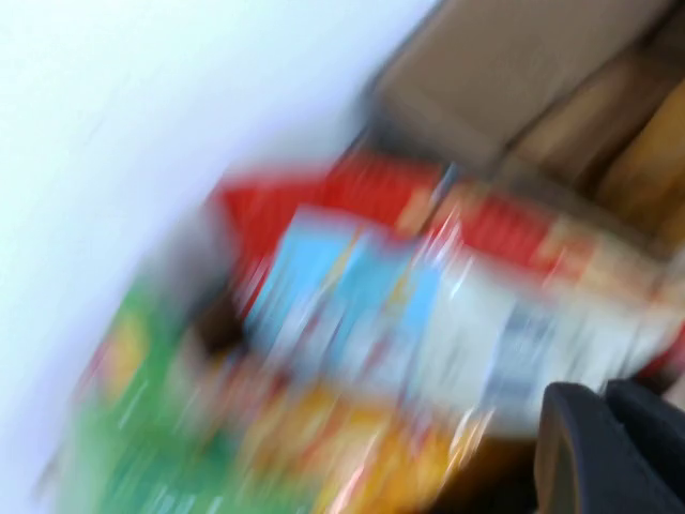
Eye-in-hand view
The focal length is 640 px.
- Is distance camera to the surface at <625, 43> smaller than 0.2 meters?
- No.
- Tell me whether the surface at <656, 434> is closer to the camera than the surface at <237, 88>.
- Yes.
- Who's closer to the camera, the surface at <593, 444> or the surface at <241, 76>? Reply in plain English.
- It's the surface at <593, 444>.
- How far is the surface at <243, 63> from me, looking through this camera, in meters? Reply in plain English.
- 0.332 meters.
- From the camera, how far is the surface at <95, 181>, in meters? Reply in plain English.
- It's about 0.326 meters away.
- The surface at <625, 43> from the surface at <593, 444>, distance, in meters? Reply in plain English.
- roughly 0.468 meters
